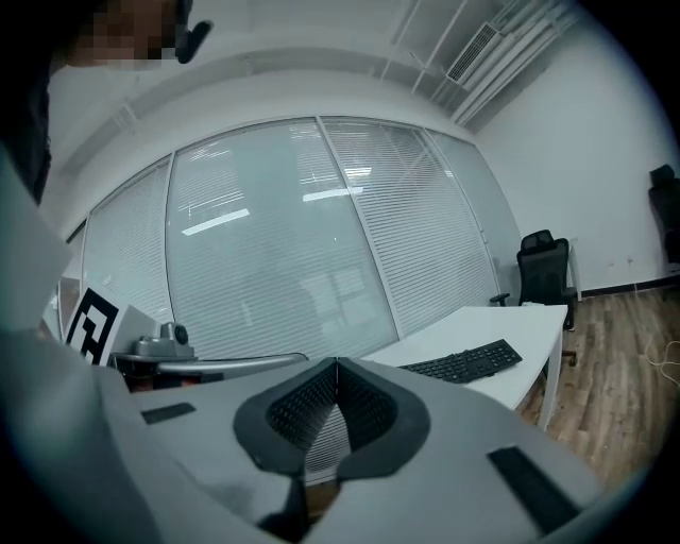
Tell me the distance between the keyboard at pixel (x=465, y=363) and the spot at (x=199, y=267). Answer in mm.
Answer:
1082 mm.
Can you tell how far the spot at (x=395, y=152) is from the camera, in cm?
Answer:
99.1 cm.
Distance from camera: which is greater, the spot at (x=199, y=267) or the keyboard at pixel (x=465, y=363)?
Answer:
The spot at (x=199, y=267).
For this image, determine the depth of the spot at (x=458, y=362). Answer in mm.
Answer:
383 mm.
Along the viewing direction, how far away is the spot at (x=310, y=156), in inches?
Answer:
32.0 in.
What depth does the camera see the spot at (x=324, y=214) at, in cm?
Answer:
77.7 cm.
